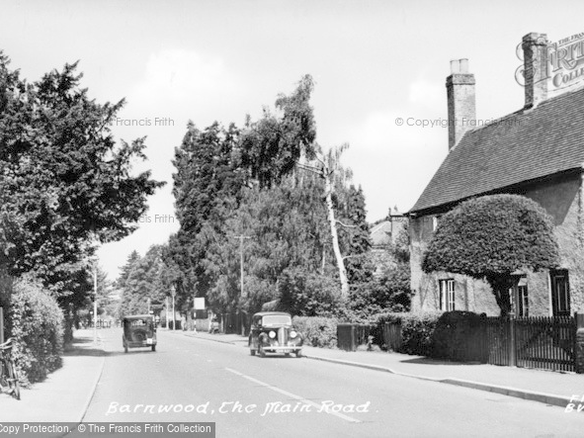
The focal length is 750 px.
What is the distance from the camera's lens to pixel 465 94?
118 feet

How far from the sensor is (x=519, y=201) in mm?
21365

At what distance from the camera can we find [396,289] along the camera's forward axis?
128 feet

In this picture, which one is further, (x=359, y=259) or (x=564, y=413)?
(x=359, y=259)

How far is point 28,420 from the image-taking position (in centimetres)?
1200

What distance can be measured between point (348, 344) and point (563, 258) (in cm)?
1092

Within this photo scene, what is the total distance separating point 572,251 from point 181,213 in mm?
55340

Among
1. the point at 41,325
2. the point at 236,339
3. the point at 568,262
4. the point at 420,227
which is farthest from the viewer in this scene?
the point at 236,339

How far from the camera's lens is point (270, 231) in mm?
46091

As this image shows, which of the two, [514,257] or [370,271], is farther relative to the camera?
[370,271]

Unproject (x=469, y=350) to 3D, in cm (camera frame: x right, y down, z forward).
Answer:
(546, 404, 2298)

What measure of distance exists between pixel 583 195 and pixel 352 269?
32927mm

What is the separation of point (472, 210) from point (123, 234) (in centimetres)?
1740

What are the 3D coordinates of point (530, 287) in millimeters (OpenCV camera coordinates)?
(8678, 2485, 27220)

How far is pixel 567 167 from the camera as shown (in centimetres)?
2505

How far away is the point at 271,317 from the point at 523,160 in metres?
11.7

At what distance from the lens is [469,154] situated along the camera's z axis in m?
34.2

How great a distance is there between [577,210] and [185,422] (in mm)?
17449

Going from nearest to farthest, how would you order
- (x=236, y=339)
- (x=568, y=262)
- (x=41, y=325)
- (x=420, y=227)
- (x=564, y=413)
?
1. (x=564, y=413)
2. (x=41, y=325)
3. (x=568, y=262)
4. (x=420, y=227)
5. (x=236, y=339)

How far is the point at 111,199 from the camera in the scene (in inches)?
1261

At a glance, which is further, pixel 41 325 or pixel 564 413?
pixel 41 325

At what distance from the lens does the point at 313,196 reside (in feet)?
143

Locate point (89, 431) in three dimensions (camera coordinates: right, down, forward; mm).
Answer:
(-3028, 3177, 11278)
